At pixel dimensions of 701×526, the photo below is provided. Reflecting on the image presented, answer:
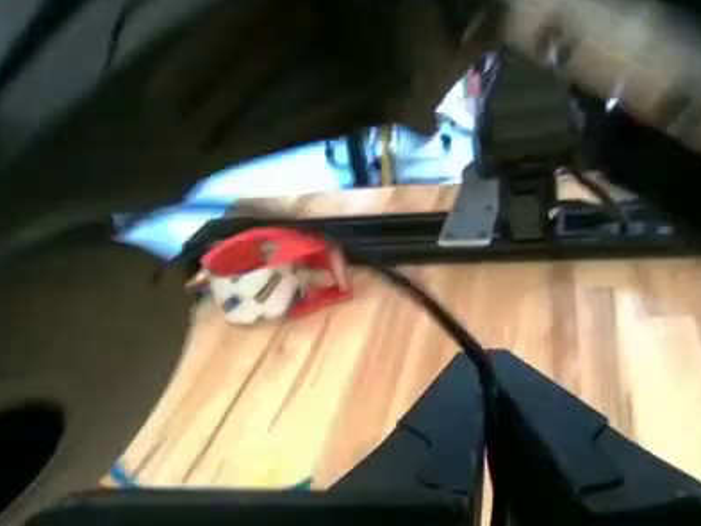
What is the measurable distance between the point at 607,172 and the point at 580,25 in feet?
0.102

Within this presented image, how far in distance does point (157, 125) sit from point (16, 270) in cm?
2.6

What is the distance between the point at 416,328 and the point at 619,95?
1.326ft

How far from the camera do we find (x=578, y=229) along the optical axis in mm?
515

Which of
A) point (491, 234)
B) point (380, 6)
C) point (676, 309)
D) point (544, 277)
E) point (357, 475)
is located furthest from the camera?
point (491, 234)

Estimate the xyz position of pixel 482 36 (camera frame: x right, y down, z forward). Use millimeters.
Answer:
(20, -35, 87)

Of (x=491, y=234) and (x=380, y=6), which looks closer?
(x=380, y=6)

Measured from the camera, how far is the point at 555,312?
45.5 centimetres

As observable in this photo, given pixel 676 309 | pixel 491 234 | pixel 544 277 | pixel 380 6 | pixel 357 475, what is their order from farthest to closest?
1. pixel 491 234
2. pixel 544 277
3. pixel 676 309
4. pixel 380 6
5. pixel 357 475

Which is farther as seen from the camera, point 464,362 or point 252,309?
point 252,309

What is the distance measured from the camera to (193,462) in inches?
16.23

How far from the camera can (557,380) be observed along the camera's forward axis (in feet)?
1.290

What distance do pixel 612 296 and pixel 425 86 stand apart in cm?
41.6

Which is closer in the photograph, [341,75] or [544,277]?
[341,75]

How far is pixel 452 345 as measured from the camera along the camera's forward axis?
17.81 inches

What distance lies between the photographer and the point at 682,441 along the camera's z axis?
32.6cm

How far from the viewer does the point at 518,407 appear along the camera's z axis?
0.247 feet

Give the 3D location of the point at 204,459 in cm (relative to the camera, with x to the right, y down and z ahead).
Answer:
(-10.1, 13.8, 41.3)

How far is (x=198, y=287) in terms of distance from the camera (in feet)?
1.980

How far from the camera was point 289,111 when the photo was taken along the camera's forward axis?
0.094 m

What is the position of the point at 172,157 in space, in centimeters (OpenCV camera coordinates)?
(-2.5, -1.5, 8.6)

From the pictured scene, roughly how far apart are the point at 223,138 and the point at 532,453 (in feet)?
0.204

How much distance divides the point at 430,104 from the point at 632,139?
0.036 m
